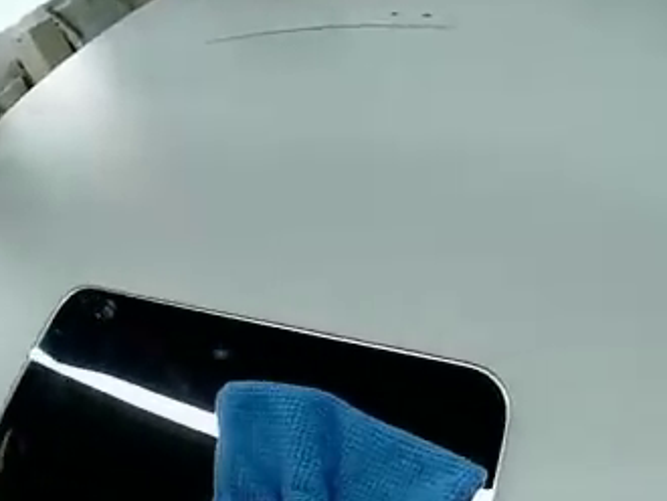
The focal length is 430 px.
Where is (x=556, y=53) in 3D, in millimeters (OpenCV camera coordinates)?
(208, -192, 327)

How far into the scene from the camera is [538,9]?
16.69 inches

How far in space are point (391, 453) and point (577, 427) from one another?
74 mm

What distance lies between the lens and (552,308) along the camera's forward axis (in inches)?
6.30

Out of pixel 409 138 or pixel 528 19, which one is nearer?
pixel 409 138

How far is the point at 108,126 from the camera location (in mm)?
360

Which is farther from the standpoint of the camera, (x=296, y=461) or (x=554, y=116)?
(x=554, y=116)

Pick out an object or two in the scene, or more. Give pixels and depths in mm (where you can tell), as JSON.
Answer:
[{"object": "mirror", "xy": [122, 429]}, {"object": "cloth", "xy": [336, 465], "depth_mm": 110}]

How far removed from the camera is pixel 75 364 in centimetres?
17.5

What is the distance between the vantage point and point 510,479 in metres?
0.118

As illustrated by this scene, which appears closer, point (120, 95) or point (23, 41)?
point (120, 95)

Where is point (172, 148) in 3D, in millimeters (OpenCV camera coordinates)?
(-116, -80, 295)

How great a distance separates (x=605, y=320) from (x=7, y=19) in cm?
518.4

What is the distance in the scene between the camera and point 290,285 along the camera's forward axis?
0.188m

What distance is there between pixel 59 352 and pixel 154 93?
0.296 meters

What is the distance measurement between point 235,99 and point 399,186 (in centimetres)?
17.8

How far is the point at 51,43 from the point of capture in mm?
3211

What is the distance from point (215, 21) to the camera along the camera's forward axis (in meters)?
0.542
